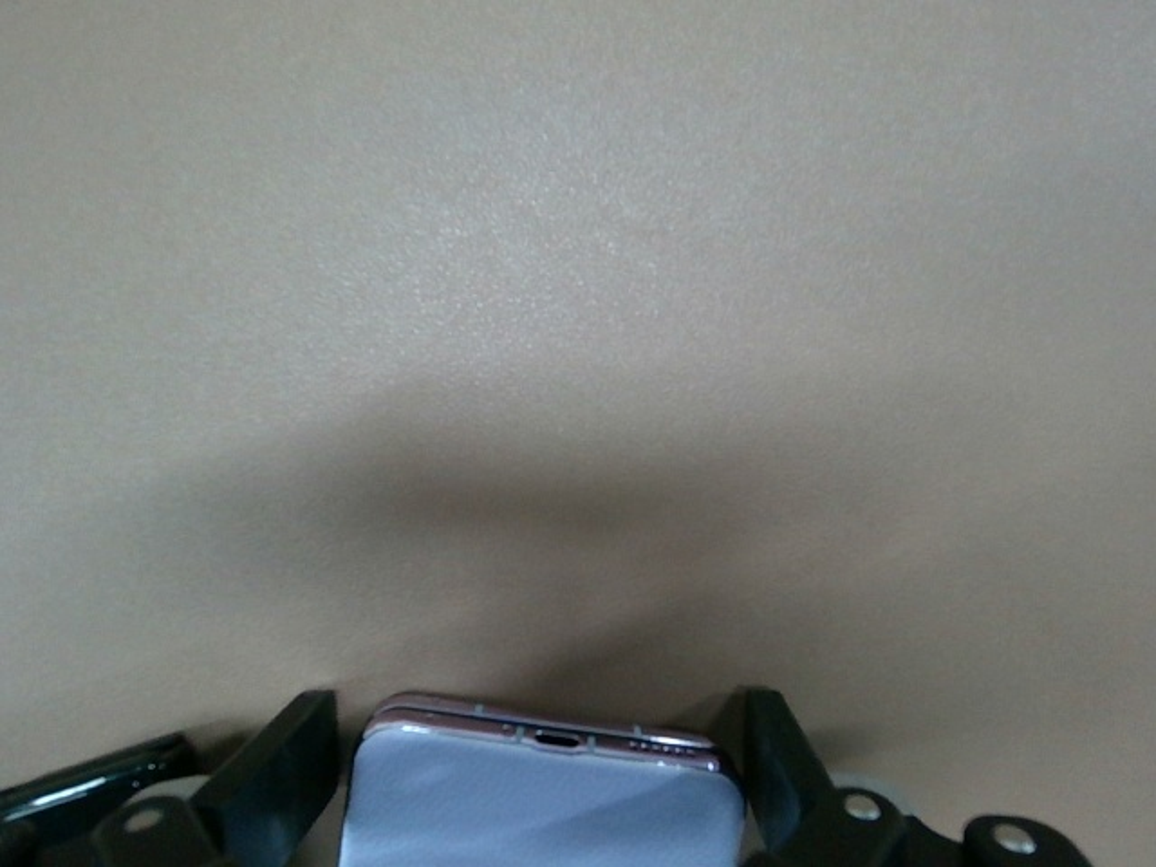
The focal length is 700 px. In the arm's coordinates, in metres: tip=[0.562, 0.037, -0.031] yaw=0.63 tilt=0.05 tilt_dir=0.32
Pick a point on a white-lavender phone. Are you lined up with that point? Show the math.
White-lavender phone: at (551, 795)
Spot straight below the gripper: (539, 706)
Gap right in the picture ≈ 0.003 m
Gap up in the picture ≈ 0.000 m
Picture right, in the arm's axes = (cos(yaw), sin(yaw)) = (cos(0.63), sin(0.63)) = (0.808, 0.589)
Picture up, in the arm's axes = (-sin(yaw), cos(yaw)) = (-0.589, 0.808)
Move = gap right × picture right + gap up × picture up = 0.003 × (0.808, 0.589) + 0.000 × (-0.589, 0.808) = (0.002, 0.002) m
Goal = tip + move = (0.562, 0.037) + (0.002, 0.002) = (0.564, 0.039) m
Distance to move = √(0.002² + 0.002²) = 0.003 m
Lined up (within 0.02 m)? 0.003 < 0.02, so yes
